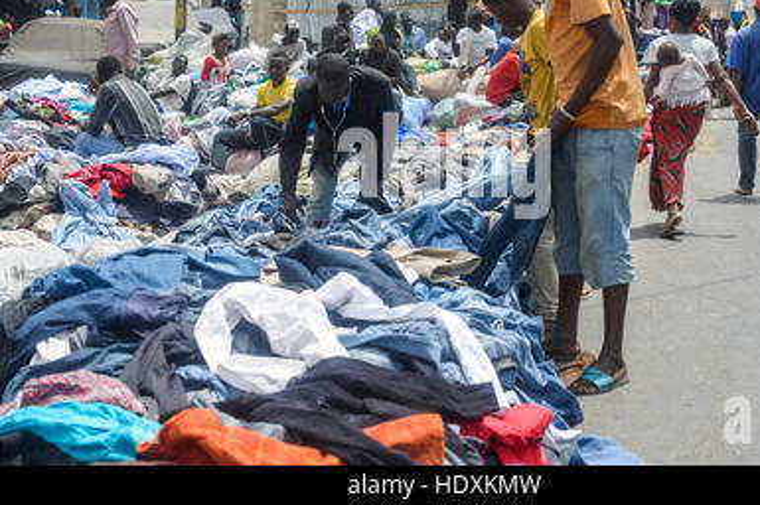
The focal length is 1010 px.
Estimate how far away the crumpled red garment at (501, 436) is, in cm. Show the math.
Opposite edges: (459, 427), (547, 429)
True size ≈ 28.2 cm
Size in pixels = √((547 - 459)² + (429 - 427)²) = 88 px
Depth = focal length · true size / size in pixels = 1010 · 28.2 / 88 = 323.7 cm
